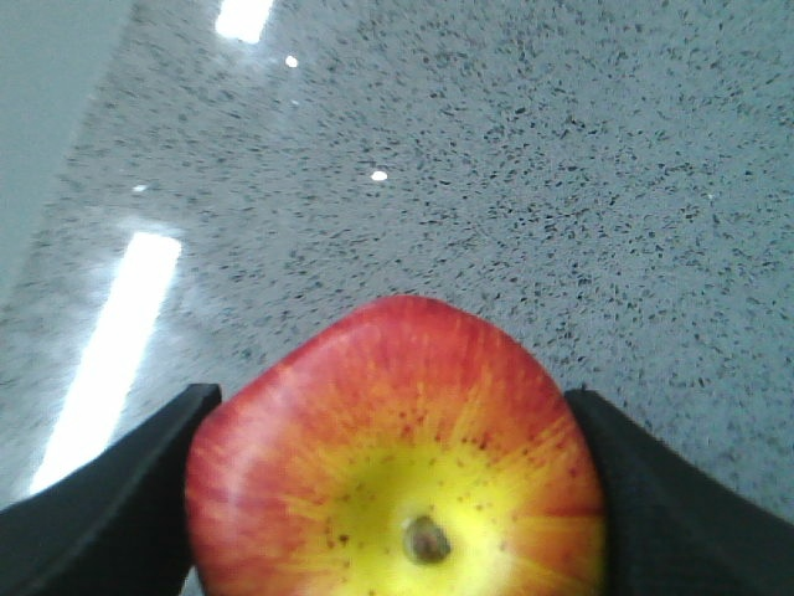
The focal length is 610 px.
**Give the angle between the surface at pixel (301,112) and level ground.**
About 0°

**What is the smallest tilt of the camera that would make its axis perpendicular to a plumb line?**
About 73°

